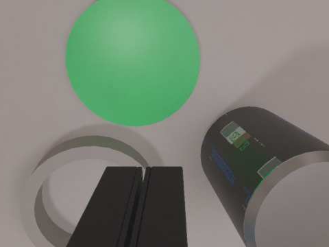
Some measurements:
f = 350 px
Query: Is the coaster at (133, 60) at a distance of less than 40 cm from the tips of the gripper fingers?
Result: Yes.
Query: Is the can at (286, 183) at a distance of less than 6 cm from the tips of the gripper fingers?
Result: No.
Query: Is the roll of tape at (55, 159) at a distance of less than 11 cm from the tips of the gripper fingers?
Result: No.
